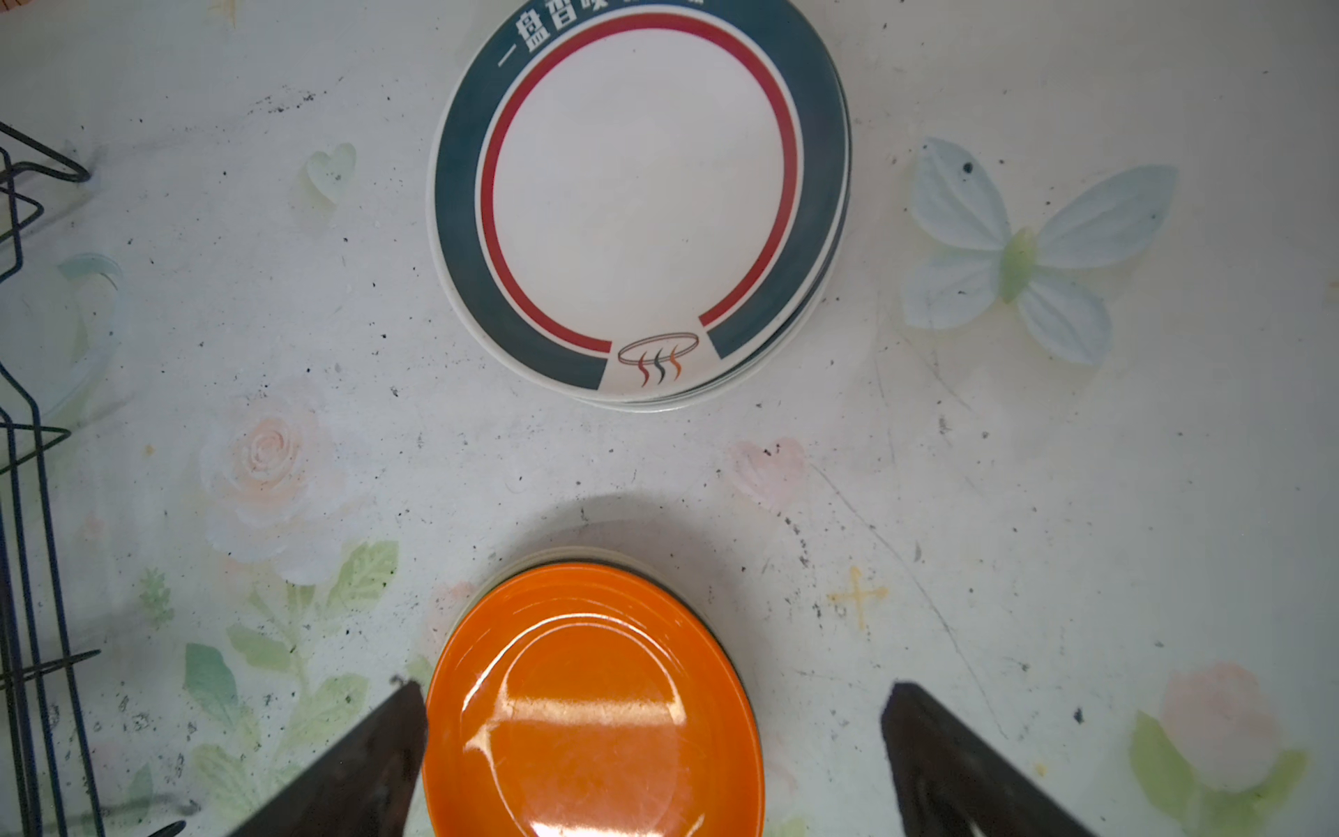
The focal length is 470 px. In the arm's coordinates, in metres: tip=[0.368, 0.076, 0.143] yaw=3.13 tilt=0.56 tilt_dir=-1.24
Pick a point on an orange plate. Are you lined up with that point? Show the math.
Orange plate: at (593, 730)
Spot straight below the gripper: (706, 572)
Offset right in the picture ≈ -0.051 m
Offset up in the picture ≈ -0.068 m
Picture right, in the arm's axes = (cos(yaw), sin(yaw)) = (cos(3.13), sin(3.13)) = (-1.000, 0.012)
Picture up, in the arm's axes = (-sin(yaw), cos(yaw)) = (-0.012, -1.000)
Move = offset right · picture right + offset up · picture up = -0.051 · (-1.000, 0.012) + (-0.068) · (-0.012, -1.000) = (0.052, 0.067) m
Target = tip + move = (0.368, 0.076) + (0.052, 0.067) = (0.420, 0.143) m
Distance to move = √(0.052² + 0.067²) = 0.085 m
Lined up (within 0.02 m)? 0.085 ≥ 0.02, so no
